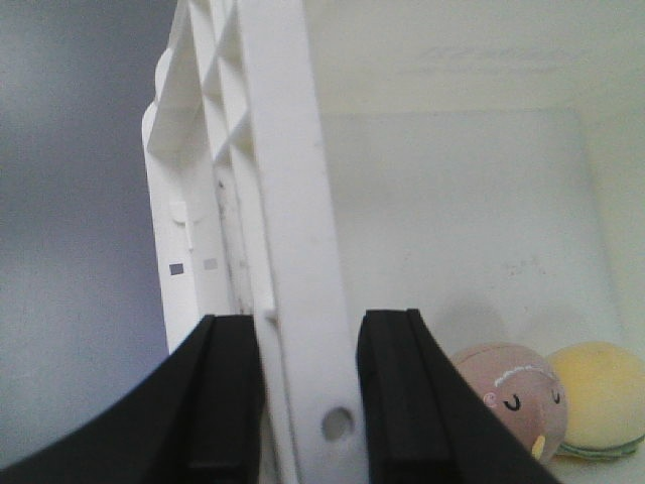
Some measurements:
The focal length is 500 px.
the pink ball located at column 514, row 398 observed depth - 27.6 centimeters.
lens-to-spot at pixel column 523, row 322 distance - 39.8 centimeters.
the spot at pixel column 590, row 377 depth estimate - 31.8 centimeters.
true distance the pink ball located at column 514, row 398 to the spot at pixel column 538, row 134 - 24.3 centimeters.
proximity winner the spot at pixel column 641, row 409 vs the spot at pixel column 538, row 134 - The spot at pixel column 641, row 409.
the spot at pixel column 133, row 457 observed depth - 6.3 centimeters.
